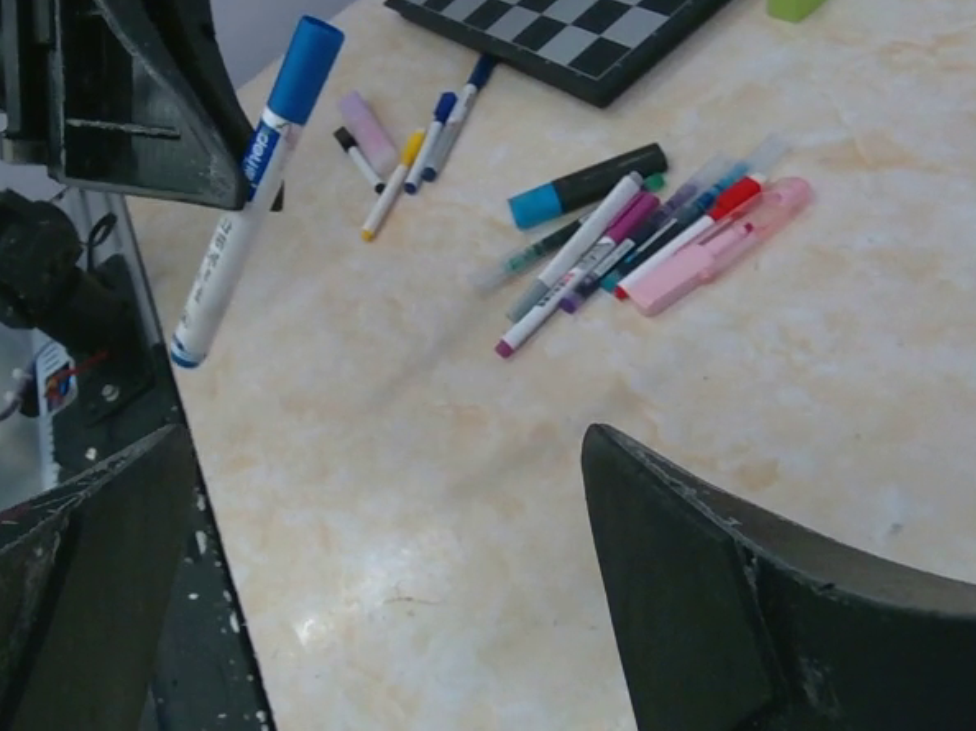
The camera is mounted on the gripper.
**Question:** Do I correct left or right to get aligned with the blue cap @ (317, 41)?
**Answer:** Left

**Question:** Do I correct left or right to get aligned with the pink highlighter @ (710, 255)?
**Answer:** Right

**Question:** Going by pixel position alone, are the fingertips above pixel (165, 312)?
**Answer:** No

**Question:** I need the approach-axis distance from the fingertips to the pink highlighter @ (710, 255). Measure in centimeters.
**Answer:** Approximately 21.6 centimeters

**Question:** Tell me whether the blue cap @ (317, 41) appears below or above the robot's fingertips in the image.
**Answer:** Above

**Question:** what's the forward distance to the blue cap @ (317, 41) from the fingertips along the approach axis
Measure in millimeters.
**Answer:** Approximately 134 millimeters

